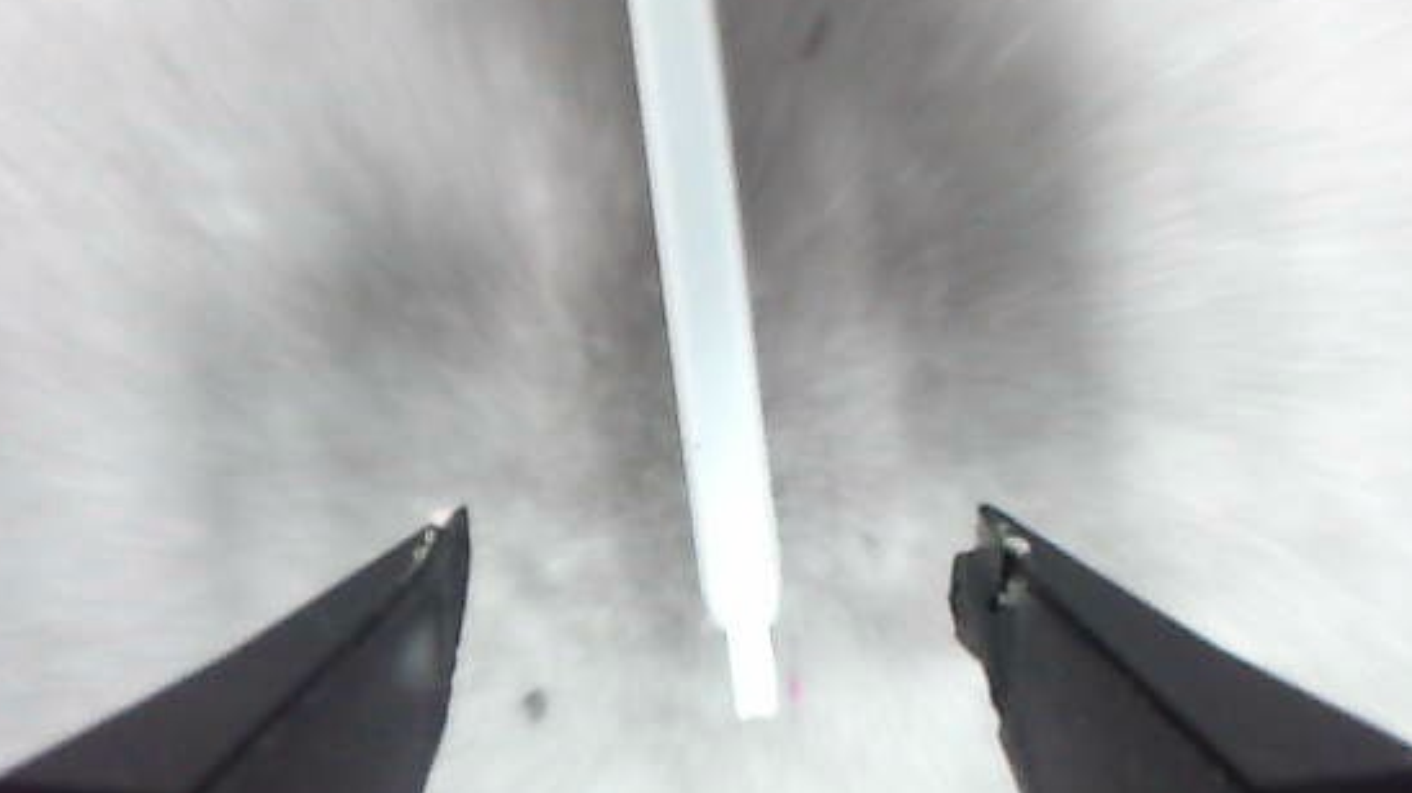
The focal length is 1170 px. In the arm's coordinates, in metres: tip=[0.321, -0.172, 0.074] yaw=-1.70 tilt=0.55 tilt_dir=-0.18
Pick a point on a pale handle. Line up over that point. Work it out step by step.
Pale handle: pixel (696, 209)
Going straight down, the gripper lands at: (712, 548)
Gap right in the image ≈ -0.002 m
Gap up in the image ≈ 0.057 m
Image right, in the arm's axes = (cos(yaw), sin(yaw)) = (cos(-1.70), sin(-1.70)) = (-0.129, -0.992)
Image up, in the arm's axes = (-sin(yaw), cos(yaw)) = (0.992, -0.129)
Move = gap right × image right + gap up × image up = -0.002 × (-0.129, -0.992) + 0.057 × (0.992, -0.129) = (0.057, -0.005) m
Target = tip + move = (0.321, -0.172) + (0.057, -0.005) = (0.378, -0.177) m
Length of the move = √(0.057² + (-0.005)²) = 0.057 m
Already lined up (within 0.02 m)? 0.057 ≥ 0.02, so no
